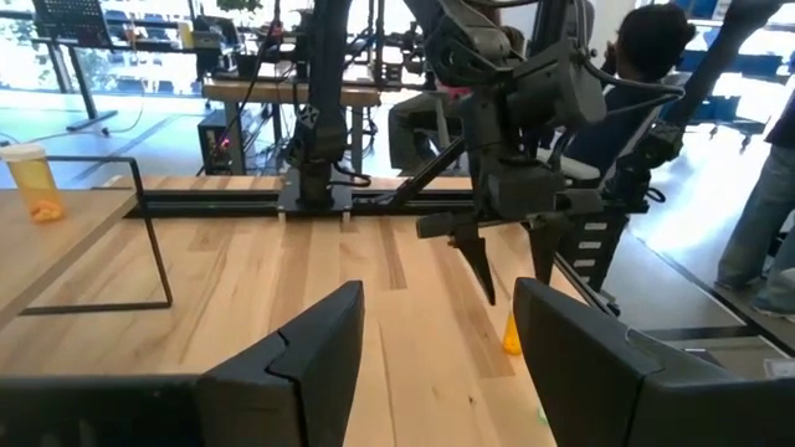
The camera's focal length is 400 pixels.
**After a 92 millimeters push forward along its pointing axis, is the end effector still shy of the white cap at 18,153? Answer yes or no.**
Yes.

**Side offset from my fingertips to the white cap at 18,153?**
0.305 meters left.

